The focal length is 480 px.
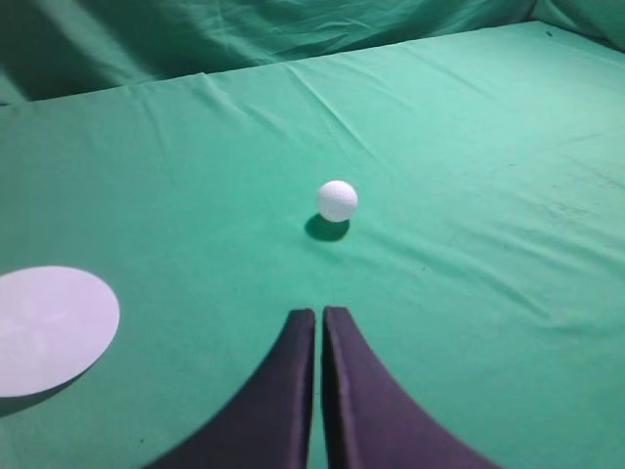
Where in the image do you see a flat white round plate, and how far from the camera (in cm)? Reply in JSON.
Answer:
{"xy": [49, 327], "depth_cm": 36.1}

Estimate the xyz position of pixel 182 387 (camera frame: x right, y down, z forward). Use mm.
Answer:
(-90, 117, 333)

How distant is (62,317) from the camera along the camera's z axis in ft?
1.213

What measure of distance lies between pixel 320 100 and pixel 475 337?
0.406m

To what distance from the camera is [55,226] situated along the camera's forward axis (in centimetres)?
45.6

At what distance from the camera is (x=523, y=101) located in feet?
2.209

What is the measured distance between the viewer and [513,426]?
0.318 meters

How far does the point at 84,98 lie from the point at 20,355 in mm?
417

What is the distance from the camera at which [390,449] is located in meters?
0.064

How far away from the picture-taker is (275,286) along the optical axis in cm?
40.5

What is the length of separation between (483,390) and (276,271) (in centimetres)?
18.6

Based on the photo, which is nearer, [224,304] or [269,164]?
[224,304]

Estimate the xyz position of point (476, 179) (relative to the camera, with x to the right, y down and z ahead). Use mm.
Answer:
(179, -43, 528)

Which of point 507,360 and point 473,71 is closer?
point 507,360

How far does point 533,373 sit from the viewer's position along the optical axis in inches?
13.69

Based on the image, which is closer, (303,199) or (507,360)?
(507,360)

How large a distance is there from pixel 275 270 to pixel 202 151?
211mm

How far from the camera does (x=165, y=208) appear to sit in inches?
18.90
